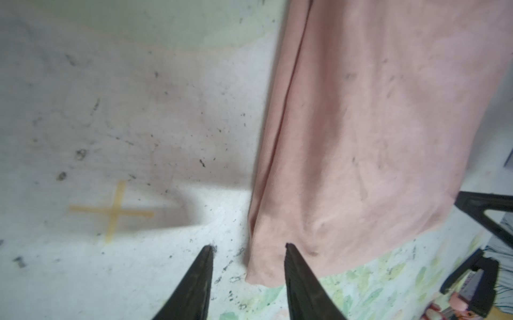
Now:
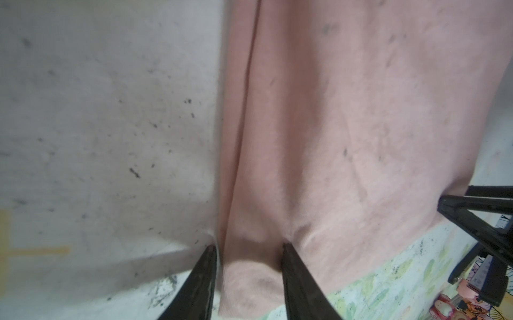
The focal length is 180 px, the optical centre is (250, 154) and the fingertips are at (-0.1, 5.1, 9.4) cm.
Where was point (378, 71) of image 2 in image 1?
[380, 102]
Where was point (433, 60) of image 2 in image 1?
[425, 92]
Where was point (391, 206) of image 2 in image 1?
[387, 208]
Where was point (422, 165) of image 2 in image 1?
[414, 176]
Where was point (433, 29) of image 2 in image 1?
[425, 69]
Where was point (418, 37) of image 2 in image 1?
[413, 75]
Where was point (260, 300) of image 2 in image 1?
[278, 272]
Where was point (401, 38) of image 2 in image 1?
[399, 77]
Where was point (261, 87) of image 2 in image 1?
[294, 108]
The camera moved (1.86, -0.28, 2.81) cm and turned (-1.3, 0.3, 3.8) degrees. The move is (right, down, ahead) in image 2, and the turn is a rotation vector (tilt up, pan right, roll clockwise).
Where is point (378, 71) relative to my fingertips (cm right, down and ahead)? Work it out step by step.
Same point in image 1: (380, 102)
Lens distortion: small
With the camera's turn undone = (380, 102) rotated by (1.3, -0.3, -3.8) degrees = (376, 89)
Parallax in y = 89 - 71 = 18 px
Pixels from centre = 89 - 154 = -65 px
Depth = (focal length * move down - pixels from centre * move ahead) / parallax = (180 * (-0.28) - (-65) * 2.81) / 18 = (-50.4 - (-182.65)) / 18 = 132.25 / 18 = 7.3 cm
Right of the camera: about 5.2 cm
Down from the camera: about -3.2 cm
Offset = (right, down, depth) - fingertips = (5.2, -3.2, 7.3) - (-0.1, 5.1, 9.4) = (5.3, -8.3, -2.1) cm
Between the fingers? no
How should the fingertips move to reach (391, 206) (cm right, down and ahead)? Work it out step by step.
Same point in image 1: (387, 208)
Lens distortion: small
With the camera's turn undone = (387, 208) rotated by (1.3, -0.3, -3.8) degrees = (388, 194)
Parallax in y = 194 - 206 = -12 px
Pixels from centre = 194 - 154 = 40 px
Depth = (focal length * move down - pixels from centre * move ahead) / parallax = (180 * (-0.28) - 40 * 2.81) / (-12) = (-50.4 - 112.4) / (-12) = -162.8 / (-12) = 13.6 cm
Right of the camera: about 10.7 cm
Down from the camera: about 3.7 cm
Offset = (right, down, depth) - fingertips = (10.7, 3.7, 13.6) - (-0.1, 5.1, 9.4) = (10.8, -1.4, 4.2) cm
Between the fingers? no
